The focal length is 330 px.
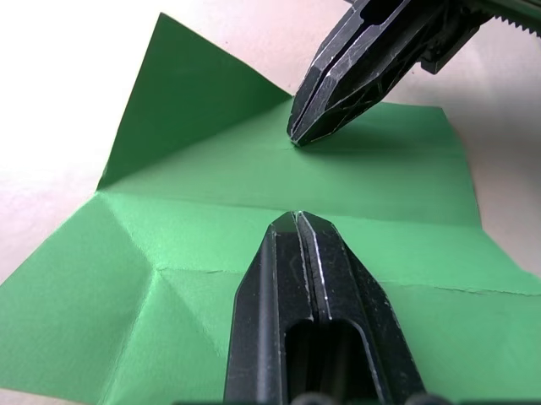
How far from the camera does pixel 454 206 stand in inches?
5.18

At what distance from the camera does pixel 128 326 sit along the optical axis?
83 mm

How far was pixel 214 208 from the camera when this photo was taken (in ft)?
0.370

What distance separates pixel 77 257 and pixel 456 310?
0.111 meters

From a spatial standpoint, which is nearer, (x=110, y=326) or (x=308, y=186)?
(x=110, y=326)

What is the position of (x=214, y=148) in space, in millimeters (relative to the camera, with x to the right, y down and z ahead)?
(-23, -22, 135)

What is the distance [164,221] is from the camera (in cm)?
10.7

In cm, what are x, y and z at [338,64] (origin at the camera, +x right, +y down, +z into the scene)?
(2.4, -4.8, 11.7)

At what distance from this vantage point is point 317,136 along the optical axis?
0.134m

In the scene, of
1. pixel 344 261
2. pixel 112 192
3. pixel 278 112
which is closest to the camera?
pixel 344 261

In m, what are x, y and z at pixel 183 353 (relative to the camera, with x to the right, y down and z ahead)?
(-0.021, 0.037, 0.080)

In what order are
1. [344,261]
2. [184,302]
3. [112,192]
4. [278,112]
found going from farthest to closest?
[278,112] > [112,192] > [184,302] > [344,261]

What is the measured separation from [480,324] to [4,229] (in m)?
0.147

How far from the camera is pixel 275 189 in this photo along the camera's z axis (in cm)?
12.4

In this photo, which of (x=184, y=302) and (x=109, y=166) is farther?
(x=109, y=166)

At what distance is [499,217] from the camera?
0.129m

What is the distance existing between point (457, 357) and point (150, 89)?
13.2 centimetres

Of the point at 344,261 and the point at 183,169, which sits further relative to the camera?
the point at 183,169

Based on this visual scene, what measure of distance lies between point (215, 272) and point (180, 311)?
0.014 metres

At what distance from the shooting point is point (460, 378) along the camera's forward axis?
0.284ft

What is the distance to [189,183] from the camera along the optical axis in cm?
11.9
